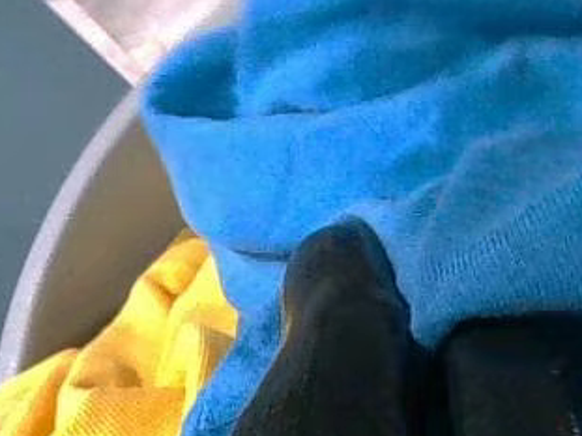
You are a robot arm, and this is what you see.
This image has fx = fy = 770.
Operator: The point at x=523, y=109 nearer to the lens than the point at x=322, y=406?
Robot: No.
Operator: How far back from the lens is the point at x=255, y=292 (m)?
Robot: Approximately 0.157 m.
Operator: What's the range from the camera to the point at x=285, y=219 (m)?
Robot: Approximately 0.144 m.
